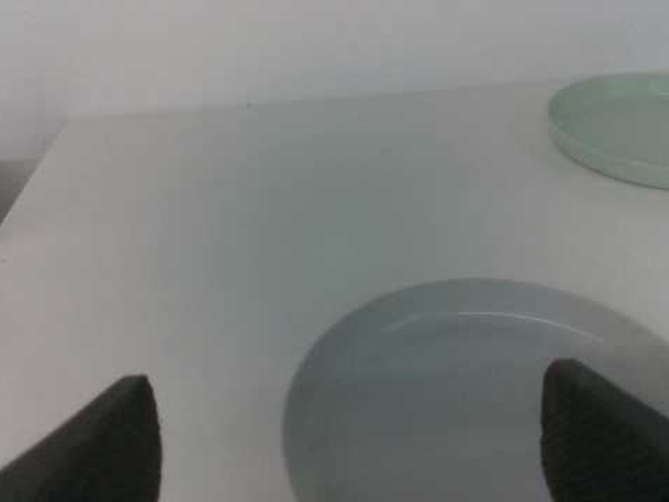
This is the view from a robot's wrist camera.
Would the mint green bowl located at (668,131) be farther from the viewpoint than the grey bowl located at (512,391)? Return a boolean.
True
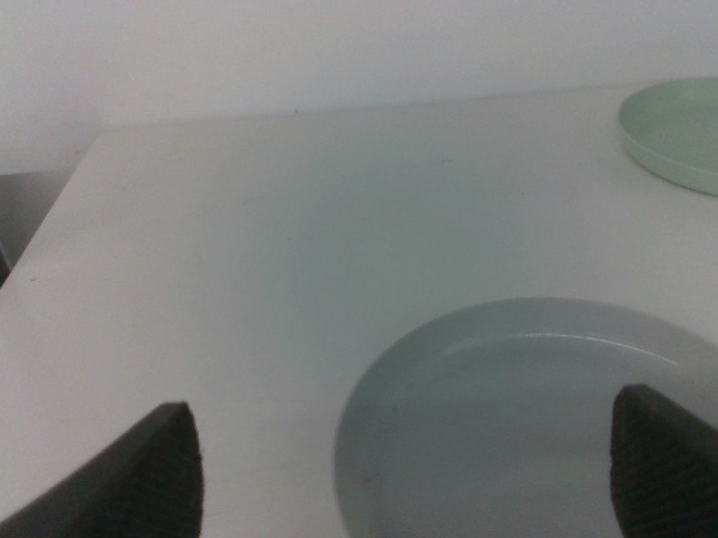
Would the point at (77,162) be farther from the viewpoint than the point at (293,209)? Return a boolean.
True
